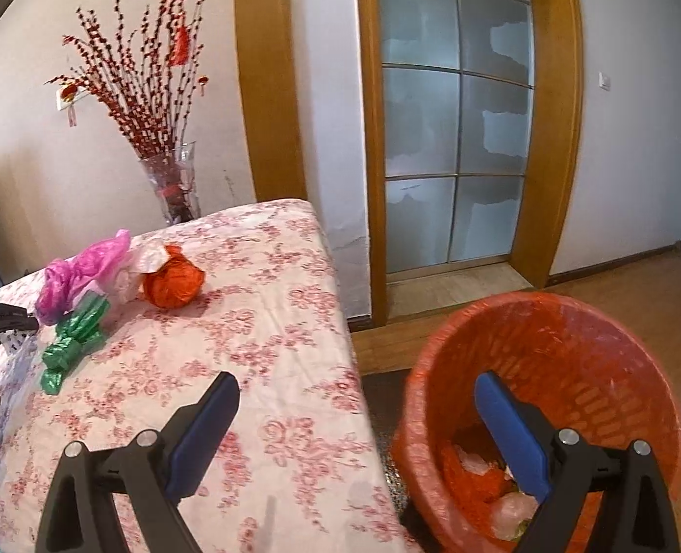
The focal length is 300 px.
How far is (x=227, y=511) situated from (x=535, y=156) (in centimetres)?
173.6

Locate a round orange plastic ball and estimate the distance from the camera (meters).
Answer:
(174,283), 0.277 meters

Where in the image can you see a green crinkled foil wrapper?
(73, 341)

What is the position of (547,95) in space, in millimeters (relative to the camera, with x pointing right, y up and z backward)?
(992, 919, -1017)

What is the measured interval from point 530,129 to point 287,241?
1.543 m

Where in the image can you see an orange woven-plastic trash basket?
(581,346)

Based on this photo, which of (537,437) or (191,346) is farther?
(191,346)

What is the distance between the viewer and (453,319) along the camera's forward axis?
0.856 ft

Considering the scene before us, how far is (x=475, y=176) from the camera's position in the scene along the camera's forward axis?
4.439ft

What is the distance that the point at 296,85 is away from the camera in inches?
30.04

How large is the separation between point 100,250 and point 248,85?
700mm

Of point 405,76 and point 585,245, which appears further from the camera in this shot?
point 585,245

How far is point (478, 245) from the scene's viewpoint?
1.599m

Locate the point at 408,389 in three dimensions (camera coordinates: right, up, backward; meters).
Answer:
(0.050, -0.083, -0.208)

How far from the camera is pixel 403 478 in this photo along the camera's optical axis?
0.162 m

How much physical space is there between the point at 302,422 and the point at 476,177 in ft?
4.929

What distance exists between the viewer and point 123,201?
0.821 m

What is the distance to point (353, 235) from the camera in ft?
3.538

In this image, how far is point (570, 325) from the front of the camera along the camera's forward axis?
25.7 cm
